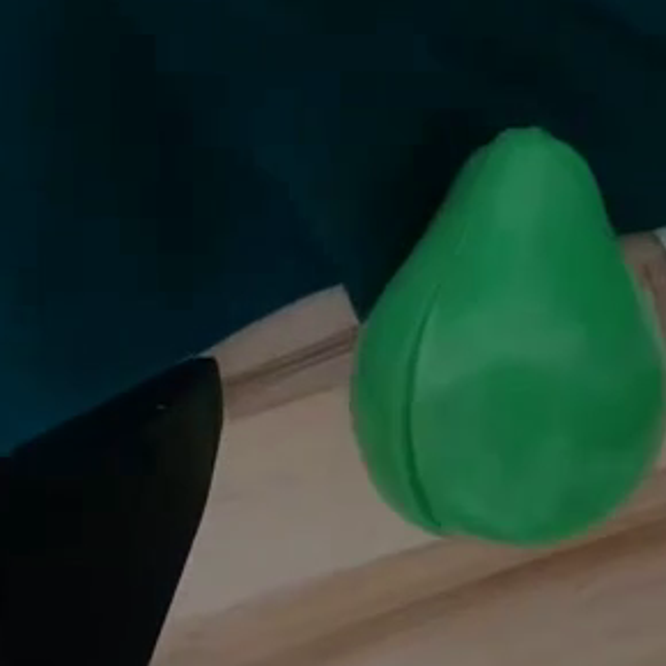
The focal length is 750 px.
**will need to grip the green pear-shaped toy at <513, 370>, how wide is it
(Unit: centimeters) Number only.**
4.7

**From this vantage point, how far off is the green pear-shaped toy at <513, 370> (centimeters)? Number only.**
10.4

